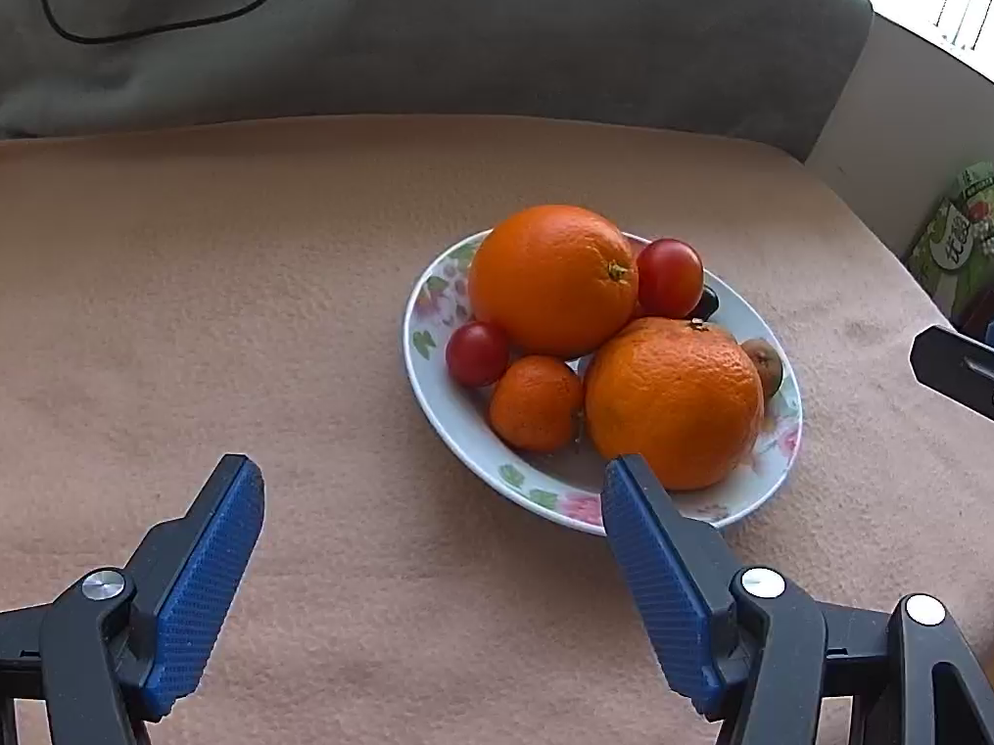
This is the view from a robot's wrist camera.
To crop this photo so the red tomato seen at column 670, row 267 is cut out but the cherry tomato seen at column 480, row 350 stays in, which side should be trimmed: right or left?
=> right
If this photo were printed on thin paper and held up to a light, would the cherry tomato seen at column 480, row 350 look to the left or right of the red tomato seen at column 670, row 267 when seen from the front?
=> left
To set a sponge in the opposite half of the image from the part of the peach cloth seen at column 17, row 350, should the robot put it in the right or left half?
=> right
